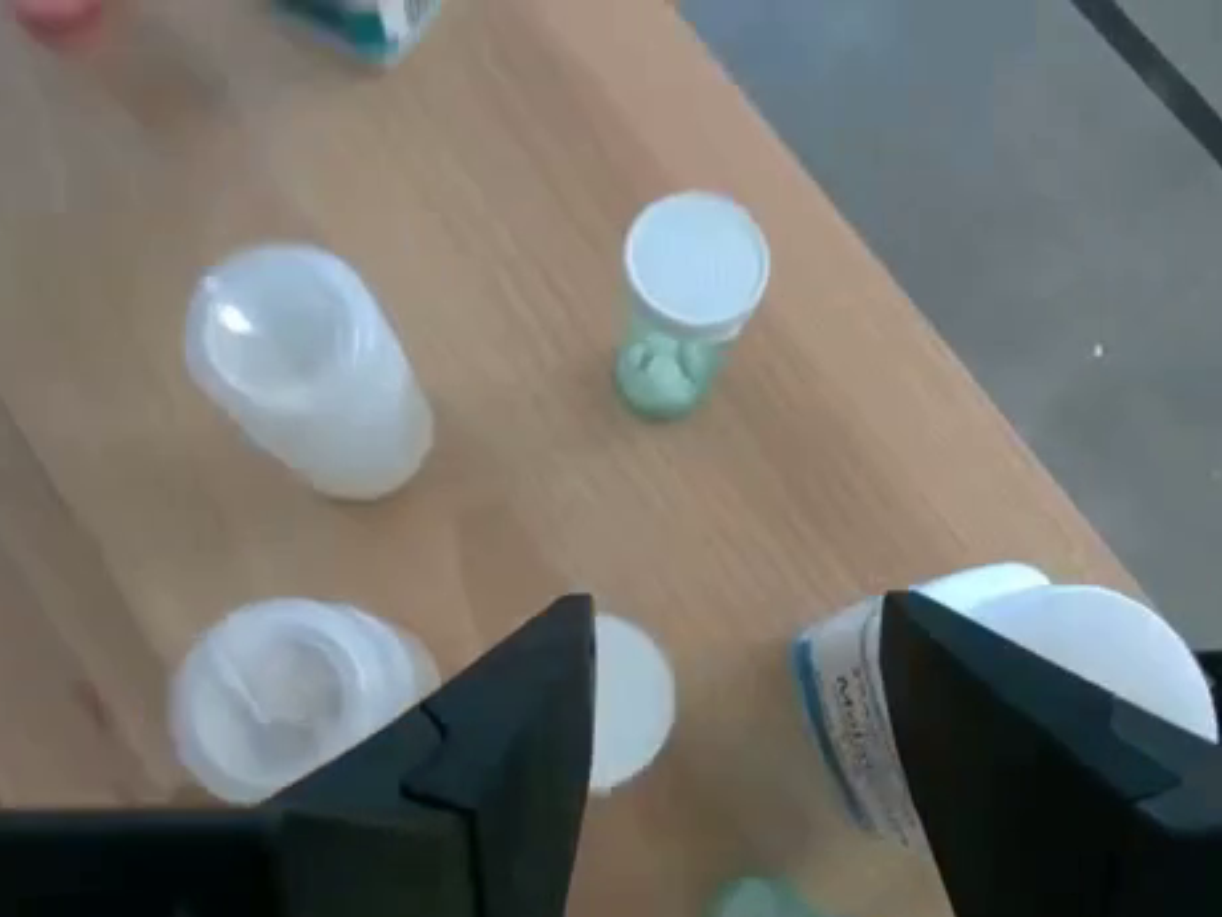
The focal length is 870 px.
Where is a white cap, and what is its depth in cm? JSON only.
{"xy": [697, 253], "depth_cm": 15.4}
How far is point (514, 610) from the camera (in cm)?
19.7
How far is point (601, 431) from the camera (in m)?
0.21
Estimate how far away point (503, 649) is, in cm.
8.8
